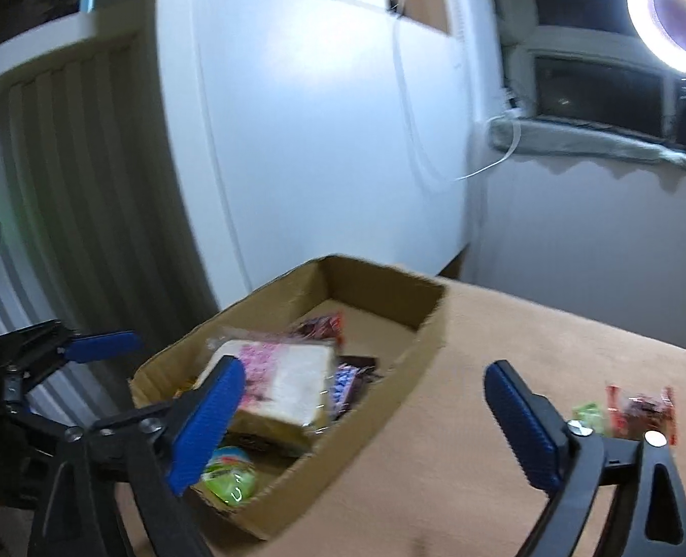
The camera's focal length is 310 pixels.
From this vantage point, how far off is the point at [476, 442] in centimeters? That's 19.5cm.
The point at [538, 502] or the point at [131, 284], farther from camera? The point at [131, 284] sits farther back.
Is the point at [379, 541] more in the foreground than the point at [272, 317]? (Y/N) Y.
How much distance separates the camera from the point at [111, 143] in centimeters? Around 25.7cm.
